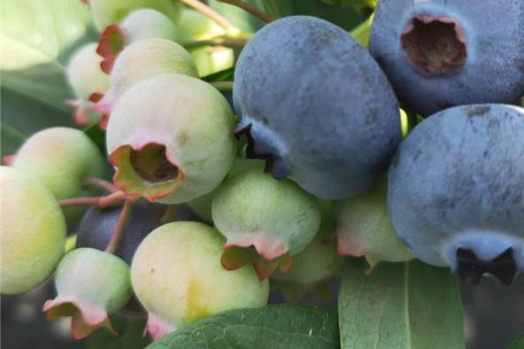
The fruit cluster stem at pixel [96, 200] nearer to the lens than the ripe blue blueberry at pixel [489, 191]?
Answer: No
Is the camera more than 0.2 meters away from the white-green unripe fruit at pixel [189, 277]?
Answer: No
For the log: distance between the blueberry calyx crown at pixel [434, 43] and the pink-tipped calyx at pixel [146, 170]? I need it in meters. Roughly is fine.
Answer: Roughly 0.03 meters
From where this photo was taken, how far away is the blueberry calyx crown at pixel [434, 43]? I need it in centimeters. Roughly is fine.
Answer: Roughly 10 centimeters
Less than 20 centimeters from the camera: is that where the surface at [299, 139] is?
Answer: Yes
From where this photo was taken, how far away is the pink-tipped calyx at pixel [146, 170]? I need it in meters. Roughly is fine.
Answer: Roughly 0.11 meters
